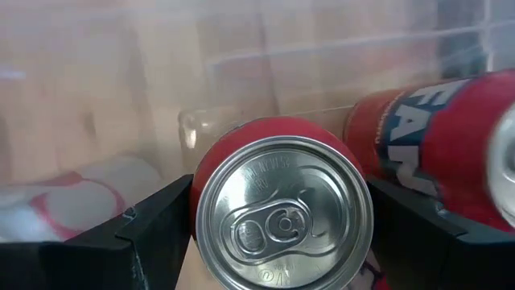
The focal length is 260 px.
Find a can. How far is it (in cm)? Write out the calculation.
Position in the image: (283, 217)
Opposite edges: (191, 202), (371, 203)
Size in pixels = sqrt((371 - 191)^2 + (203 - 202)^2) = 180 px
True size ≈ 6.1 cm
Distance from the camera = focal length * true size / size in pixels = 260 * 6.1 / 180 = 8.8 cm
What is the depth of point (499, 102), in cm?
9.2
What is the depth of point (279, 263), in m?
0.086
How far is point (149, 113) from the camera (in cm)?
20.9
